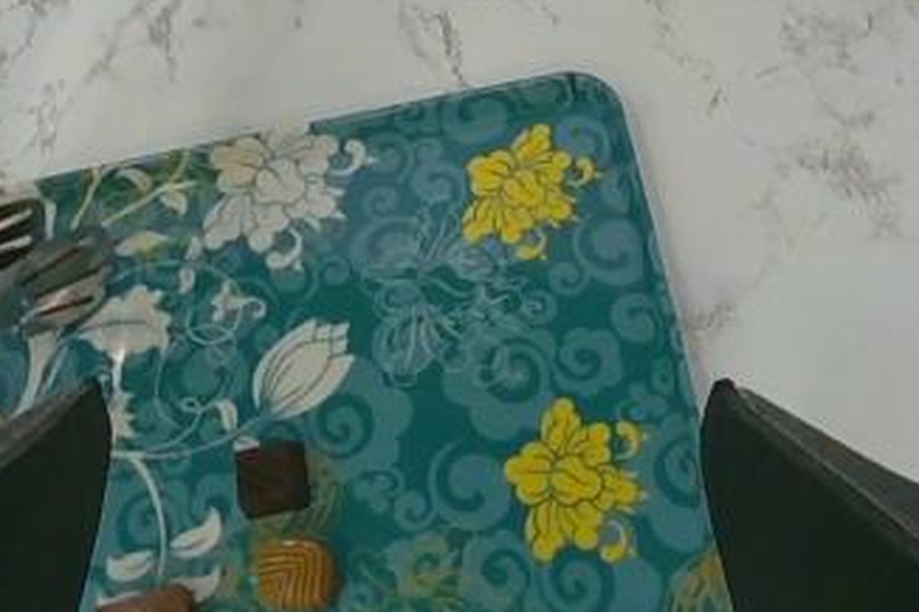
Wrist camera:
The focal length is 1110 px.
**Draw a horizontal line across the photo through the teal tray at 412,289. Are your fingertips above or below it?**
Below

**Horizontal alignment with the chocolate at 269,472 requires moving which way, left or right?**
Left

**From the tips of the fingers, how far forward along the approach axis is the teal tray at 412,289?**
21.3 cm

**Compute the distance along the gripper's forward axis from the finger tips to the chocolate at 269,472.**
13.5 cm

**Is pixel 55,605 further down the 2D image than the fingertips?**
Yes

